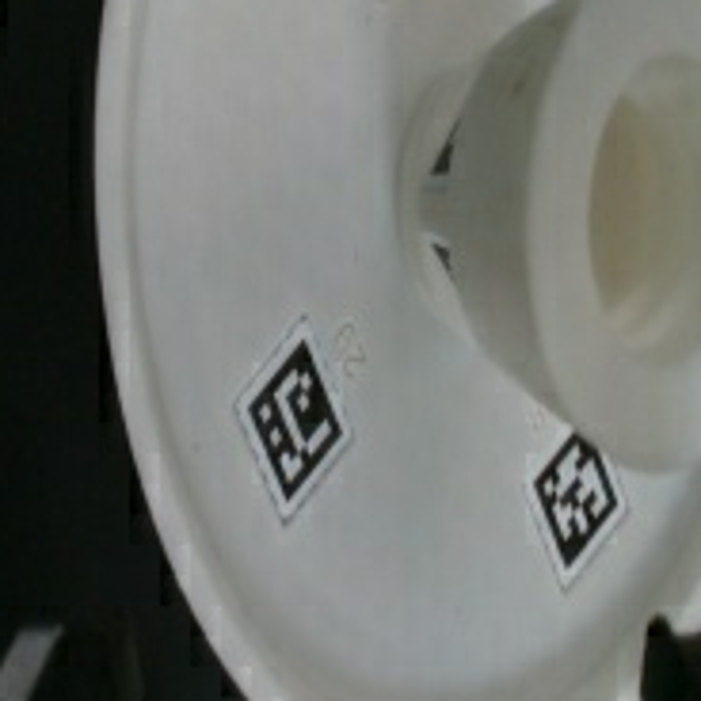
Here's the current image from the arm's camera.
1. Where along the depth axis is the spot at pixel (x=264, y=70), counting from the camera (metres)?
Somewhere near 0.170 m.
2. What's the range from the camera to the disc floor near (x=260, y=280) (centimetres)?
Looks like 17.4 cm.
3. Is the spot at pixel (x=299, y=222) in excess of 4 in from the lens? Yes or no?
Yes.
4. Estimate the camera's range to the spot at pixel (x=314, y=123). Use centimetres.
I'd say 17.3 cm.
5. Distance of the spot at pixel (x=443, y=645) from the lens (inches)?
The depth is 7.5 in.
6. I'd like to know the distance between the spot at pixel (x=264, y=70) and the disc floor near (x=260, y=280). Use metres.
Roughly 0.033 m in a straight line.
